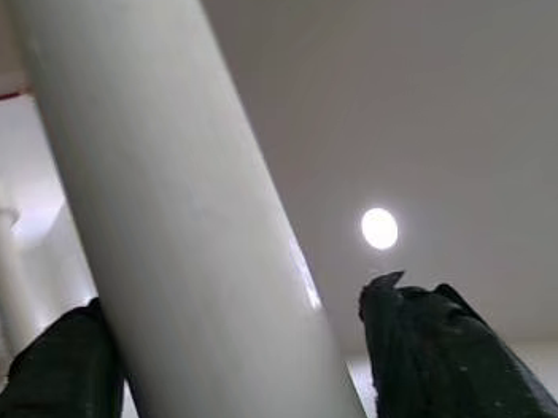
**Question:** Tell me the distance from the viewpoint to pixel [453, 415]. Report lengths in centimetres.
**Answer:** 7.1 centimetres

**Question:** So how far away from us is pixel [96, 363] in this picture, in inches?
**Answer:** 3.0 inches

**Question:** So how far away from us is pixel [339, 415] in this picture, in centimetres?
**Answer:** 8.2 centimetres

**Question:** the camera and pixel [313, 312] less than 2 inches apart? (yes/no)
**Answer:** no

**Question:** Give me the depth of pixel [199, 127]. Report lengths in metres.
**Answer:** 0.089 metres

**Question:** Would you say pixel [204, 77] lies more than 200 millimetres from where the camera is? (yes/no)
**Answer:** no

